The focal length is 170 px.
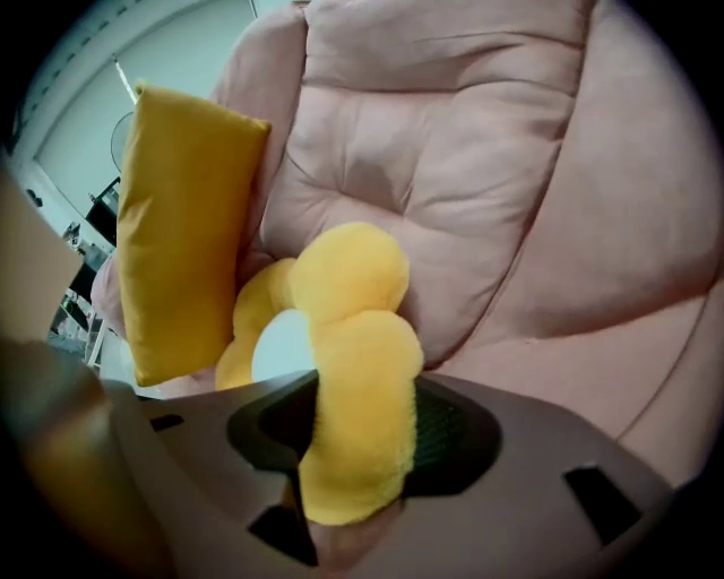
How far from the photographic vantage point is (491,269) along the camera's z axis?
10.7cm

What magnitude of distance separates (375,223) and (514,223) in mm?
134

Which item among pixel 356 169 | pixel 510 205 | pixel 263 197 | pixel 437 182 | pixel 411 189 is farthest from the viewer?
pixel 263 197

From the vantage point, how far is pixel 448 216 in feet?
0.411

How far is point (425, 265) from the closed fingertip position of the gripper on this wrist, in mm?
103

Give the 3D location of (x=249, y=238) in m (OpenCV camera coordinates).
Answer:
(-0.198, -0.086, 0.263)

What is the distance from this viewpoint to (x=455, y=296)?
0.131m

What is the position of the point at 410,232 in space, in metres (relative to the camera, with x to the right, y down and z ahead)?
(0.047, -0.053, 0.158)

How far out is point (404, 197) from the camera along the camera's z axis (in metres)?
0.162

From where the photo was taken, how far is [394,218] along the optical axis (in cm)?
17.6

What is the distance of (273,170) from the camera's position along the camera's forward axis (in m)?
0.229

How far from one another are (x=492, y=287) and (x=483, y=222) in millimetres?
51

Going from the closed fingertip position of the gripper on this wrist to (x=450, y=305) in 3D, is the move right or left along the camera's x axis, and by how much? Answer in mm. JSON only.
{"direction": "right", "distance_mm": 83}

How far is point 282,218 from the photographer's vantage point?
0.238m

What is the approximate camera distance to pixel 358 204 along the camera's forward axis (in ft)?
0.652

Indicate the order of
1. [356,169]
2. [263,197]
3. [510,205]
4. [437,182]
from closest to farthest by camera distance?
1. [510,205]
2. [437,182]
3. [356,169]
4. [263,197]

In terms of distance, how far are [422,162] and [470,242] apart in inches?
3.47

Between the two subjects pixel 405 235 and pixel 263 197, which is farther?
pixel 263 197

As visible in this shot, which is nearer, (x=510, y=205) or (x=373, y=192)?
(x=510, y=205)

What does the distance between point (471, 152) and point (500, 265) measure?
91mm

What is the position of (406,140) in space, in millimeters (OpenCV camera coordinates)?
(44, -144, 135)

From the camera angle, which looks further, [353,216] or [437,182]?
[353,216]

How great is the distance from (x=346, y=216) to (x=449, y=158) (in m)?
0.130

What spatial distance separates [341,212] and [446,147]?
13.8 centimetres

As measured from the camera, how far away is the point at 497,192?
0.094 m

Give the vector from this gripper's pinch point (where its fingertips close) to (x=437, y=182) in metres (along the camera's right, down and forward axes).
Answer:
(0.073, -0.144, 0.021)
